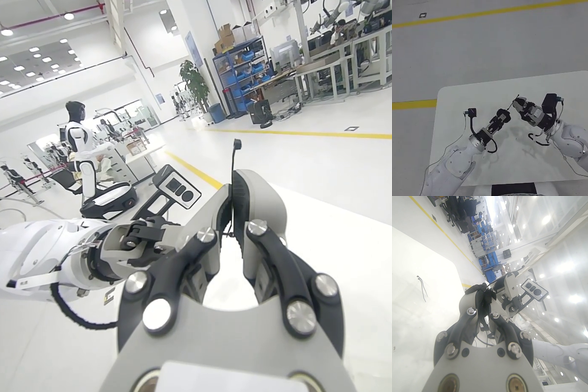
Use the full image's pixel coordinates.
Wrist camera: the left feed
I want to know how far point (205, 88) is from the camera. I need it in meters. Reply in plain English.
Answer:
Point (205, 88) appears at a camera distance of 4.963 meters.
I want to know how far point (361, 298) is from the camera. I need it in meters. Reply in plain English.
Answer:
Point (361, 298) appears at a camera distance of 0.276 meters.
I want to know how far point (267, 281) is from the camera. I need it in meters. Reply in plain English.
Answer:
Point (267, 281) appears at a camera distance of 0.075 meters.
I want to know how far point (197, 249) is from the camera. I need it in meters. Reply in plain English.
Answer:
Point (197, 249) appears at a camera distance of 0.084 meters.
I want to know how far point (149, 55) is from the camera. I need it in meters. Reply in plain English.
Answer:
Point (149, 55) appears at a camera distance of 5.844 meters.
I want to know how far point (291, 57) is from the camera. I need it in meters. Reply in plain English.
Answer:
Point (291, 57) appears at a camera distance of 3.229 meters.
